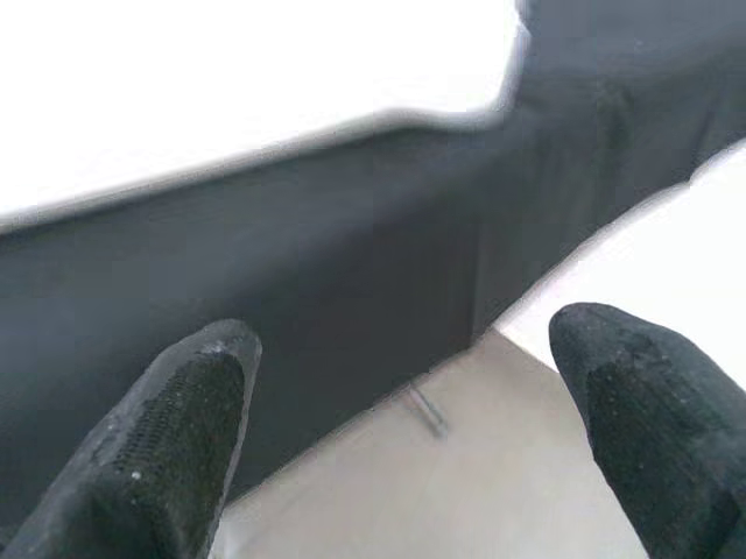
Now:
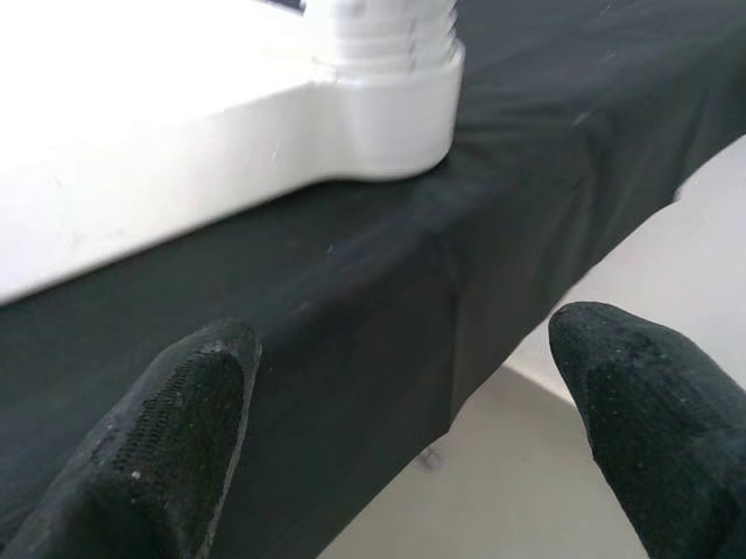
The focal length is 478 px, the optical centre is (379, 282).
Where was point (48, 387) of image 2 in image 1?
[175, 257]
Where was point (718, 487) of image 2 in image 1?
on the gripper
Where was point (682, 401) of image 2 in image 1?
on the gripper
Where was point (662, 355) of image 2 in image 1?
on the gripper
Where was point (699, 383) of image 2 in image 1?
on the gripper
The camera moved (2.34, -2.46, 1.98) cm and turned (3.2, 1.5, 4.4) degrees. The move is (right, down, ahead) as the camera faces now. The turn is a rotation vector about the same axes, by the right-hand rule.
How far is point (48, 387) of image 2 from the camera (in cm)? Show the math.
In image 1: (175, 257)
Lens distortion: small
Without the rotation = (175, 257) rotated by (-3.2, -1.5, -4.4) degrees = (160, 300)
Parallax in x = 160 - 48 = 112 px
Pixels from centre = 160 - 379 = -219 px
Depth = (focal length * move right - pixels from centre * move ahead) / parallax = (478 * 2.34 - (-219) * 1.98) / 112 = (1118.52 - (-433.62)) / 112 = 1552.14 / 112 = 13.9 cm
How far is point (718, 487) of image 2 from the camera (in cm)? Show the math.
In image 1: it moves with the camera, so can't triangulate
Depth by eye ~ 5.7 cm
